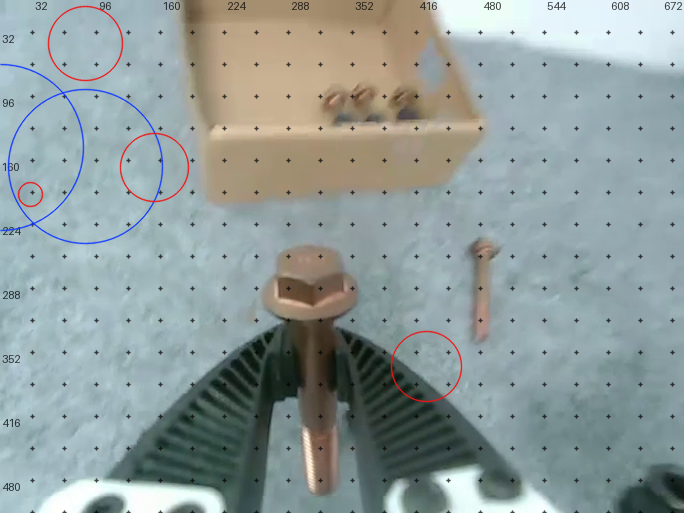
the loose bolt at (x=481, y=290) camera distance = 35.1 centimetres
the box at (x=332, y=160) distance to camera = 32.8 centimetres
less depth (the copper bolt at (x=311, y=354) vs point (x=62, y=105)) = the copper bolt at (x=311, y=354)
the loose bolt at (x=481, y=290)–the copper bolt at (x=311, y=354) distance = 26.3 centimetres
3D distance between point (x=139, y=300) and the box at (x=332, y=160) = 15.2 centimetres
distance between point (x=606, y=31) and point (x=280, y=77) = 36.5 centimetres
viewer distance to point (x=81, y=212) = 30.3 centimetres
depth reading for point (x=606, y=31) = 51.5 centimetres
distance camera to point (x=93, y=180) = 31.4 centimetres
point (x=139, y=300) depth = 28.7 centimetres
